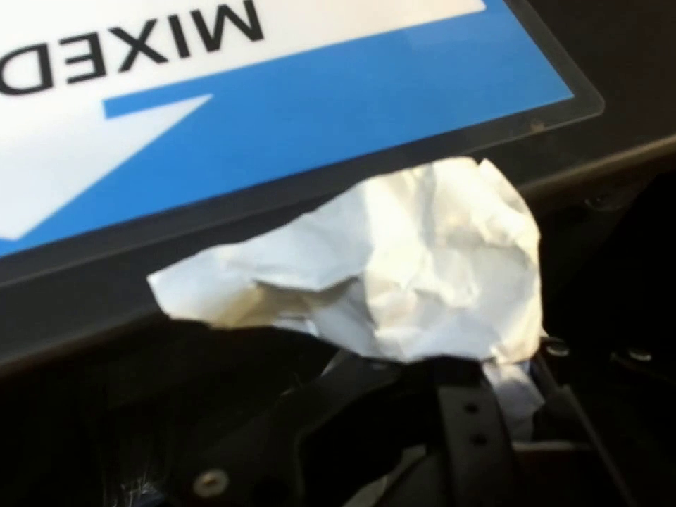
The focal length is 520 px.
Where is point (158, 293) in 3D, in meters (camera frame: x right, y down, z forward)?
(-0.038, 0.009, 0.113)

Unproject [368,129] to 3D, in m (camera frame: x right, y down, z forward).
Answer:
(0.008, -0.031, 0.131)

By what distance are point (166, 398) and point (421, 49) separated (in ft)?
1.419

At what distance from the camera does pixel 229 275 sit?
0.113 metres

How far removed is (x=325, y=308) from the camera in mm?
118

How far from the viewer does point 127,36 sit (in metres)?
0.145

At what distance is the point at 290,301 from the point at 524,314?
53mm

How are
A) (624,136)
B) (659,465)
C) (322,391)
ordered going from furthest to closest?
(624,136), (322,391), (659,465)

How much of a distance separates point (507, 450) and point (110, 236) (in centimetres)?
9.3

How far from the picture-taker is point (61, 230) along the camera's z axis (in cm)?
11.9

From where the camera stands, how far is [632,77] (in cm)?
13.9

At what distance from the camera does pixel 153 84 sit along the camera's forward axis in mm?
137

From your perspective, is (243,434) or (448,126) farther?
(448,126)

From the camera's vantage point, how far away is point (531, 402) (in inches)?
4.52

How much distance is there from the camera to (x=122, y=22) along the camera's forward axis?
0.148 m

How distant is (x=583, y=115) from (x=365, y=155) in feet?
0.196

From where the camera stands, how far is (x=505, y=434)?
8.9cm

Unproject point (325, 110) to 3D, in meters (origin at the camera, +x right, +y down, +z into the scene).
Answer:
(-0.003, -0.037, 0.133)

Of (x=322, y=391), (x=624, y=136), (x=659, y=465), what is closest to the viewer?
(x=659, y=465)

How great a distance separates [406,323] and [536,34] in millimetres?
94

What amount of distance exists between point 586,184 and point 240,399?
1.371ft

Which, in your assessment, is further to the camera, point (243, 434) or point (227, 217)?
point (227, 217)

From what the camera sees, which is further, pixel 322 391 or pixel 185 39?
pixel 185 39
